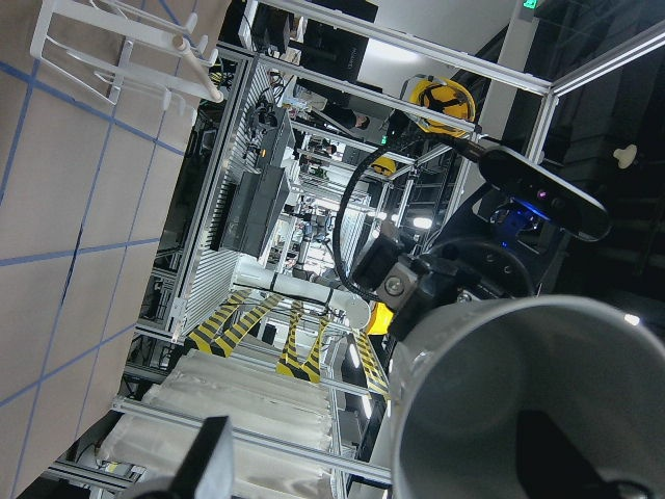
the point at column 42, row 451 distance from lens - 97 cm
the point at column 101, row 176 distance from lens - 87 cm
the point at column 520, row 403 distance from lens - 21 cm
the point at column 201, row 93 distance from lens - 78 cm
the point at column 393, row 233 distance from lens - 25 cm
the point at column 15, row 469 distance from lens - 87 cm
